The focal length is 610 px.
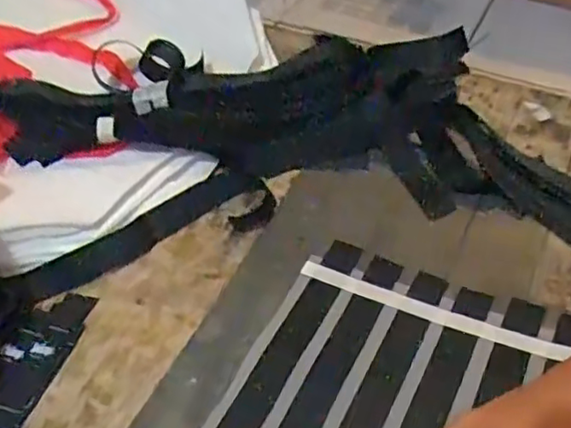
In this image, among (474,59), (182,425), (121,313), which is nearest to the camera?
(182,425)

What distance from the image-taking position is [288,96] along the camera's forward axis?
0.554 metres

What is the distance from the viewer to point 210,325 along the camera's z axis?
44.9 centimetres

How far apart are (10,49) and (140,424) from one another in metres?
0.417

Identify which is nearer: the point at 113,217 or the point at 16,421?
the point at 16,421

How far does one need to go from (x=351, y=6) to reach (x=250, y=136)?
87.7cm

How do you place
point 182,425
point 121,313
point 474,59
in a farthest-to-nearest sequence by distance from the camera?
point 474,59 → point 121,313 → point 182,425

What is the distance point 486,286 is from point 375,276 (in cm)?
8.3

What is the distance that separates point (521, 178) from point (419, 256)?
0.111 meters

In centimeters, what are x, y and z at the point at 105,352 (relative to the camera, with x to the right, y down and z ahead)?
(-12.3, 9.8, 44.3)

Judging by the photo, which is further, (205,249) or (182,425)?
(205,249)

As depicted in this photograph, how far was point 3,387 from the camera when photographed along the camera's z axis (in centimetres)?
44.2

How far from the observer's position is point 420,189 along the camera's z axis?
495 millimetres

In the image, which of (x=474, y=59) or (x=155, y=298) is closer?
(x=155, y=298)

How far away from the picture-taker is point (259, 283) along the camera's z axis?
18.48 inches

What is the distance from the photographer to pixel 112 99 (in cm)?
55.0

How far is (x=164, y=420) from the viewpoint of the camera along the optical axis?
402mm

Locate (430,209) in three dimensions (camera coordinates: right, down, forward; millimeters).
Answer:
(119, -4, 485)

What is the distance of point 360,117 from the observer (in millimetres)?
536

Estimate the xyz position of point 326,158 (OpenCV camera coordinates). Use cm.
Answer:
(3.7, -4.7, 53.2)

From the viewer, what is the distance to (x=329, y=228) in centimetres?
48.4

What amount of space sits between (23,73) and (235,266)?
10.66 inches
